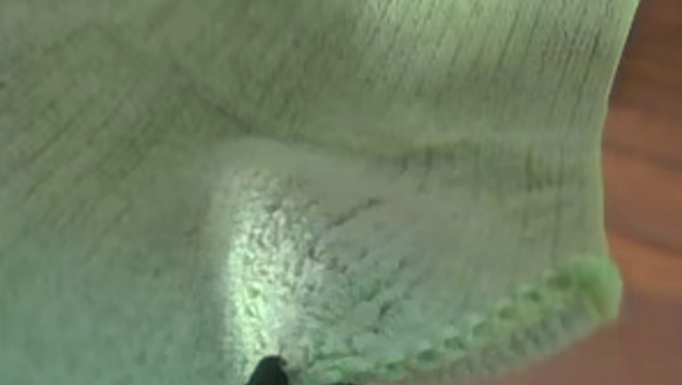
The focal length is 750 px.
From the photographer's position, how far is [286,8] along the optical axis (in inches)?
10.91

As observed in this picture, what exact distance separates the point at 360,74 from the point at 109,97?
0.092 m

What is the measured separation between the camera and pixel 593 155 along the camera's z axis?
0.893ft

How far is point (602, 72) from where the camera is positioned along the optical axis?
10.72 inches

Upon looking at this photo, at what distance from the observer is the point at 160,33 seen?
278 mm

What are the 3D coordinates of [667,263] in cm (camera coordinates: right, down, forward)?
(11.4, 2.5, 27.2)

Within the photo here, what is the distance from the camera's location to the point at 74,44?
27.4 centimetres

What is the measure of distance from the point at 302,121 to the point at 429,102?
0.153ft

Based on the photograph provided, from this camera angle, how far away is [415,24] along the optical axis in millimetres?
273

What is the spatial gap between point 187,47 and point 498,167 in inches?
4.82

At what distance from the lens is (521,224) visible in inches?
10.11

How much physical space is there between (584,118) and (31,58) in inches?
8.02

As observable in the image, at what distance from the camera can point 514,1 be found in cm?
27.2

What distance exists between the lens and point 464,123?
272 mm

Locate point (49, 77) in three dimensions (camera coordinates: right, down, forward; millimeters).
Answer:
(-107, -42, 267)

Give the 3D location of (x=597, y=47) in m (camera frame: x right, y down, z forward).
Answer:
(0.092, -0.053, 0.272)
